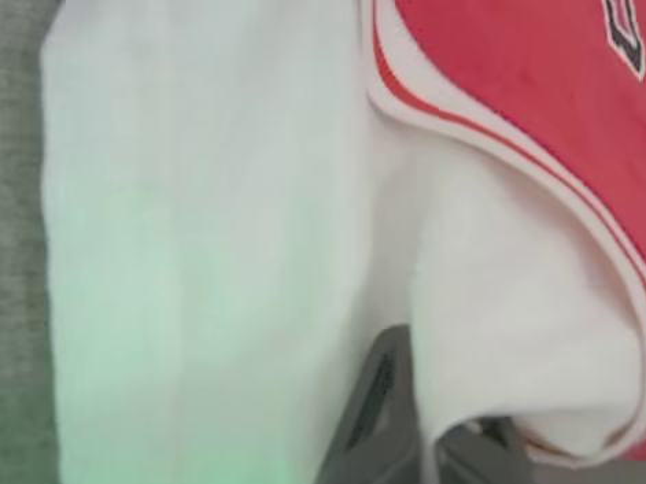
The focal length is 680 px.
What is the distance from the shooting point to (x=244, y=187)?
0.401 feet

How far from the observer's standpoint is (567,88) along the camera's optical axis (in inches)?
6.87

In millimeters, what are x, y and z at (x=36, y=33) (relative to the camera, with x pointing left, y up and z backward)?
(50, 37, -126)

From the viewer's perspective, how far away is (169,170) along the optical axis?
0.410 ft

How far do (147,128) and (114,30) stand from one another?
0.019 meters

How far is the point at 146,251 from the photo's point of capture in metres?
0.120

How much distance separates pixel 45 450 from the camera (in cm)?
11.9

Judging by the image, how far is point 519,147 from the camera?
150 millimetres

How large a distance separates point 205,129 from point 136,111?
12 mm

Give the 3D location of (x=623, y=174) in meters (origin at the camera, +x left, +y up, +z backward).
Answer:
(-0.088, 0.020, -0.189)

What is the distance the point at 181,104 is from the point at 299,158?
2.5cm

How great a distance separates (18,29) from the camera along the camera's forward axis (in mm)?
125

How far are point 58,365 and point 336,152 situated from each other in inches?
2.30

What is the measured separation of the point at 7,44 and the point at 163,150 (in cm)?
3.1

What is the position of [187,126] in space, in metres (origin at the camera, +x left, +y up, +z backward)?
(0.024, 0.021, -0.128)

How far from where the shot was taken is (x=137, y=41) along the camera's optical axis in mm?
129

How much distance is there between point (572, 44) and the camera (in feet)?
0.593
